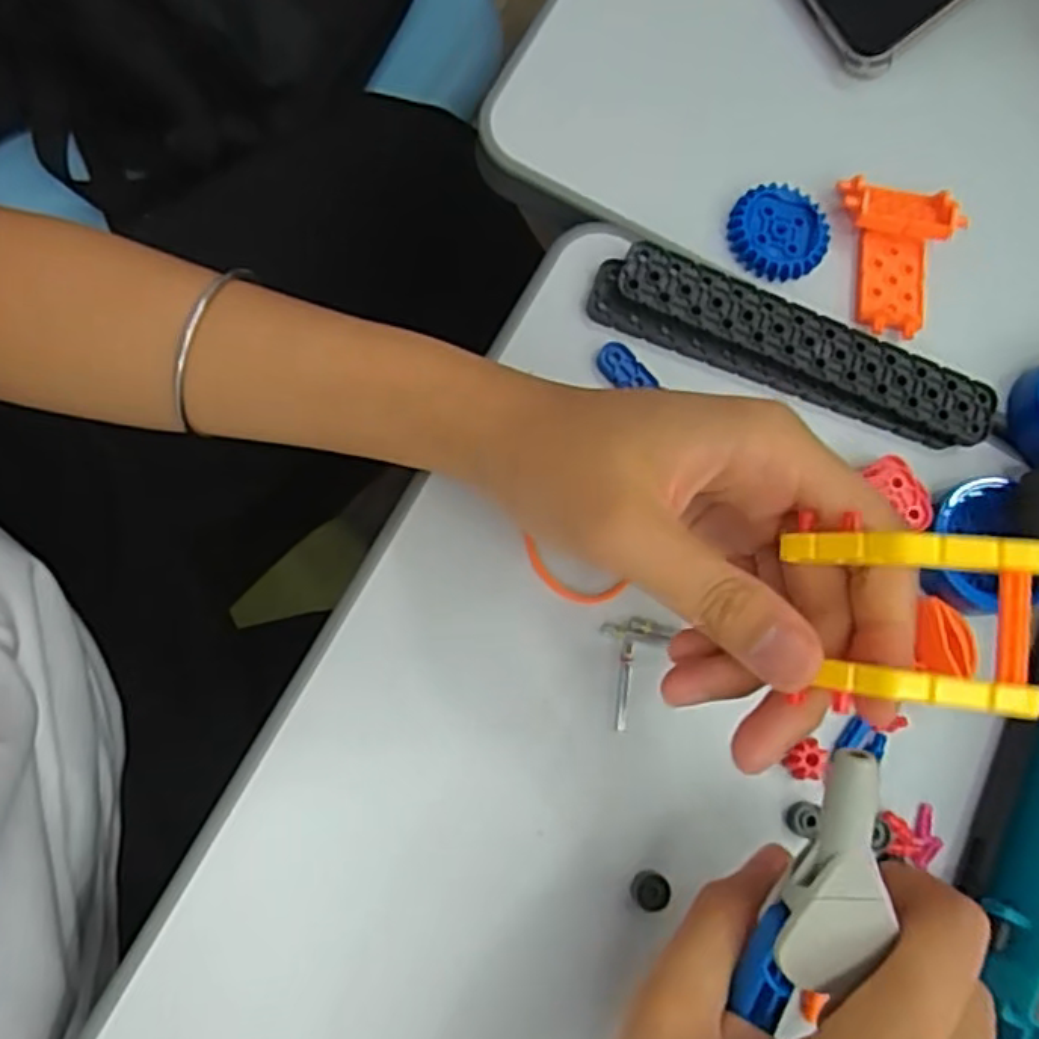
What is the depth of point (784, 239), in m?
0.339
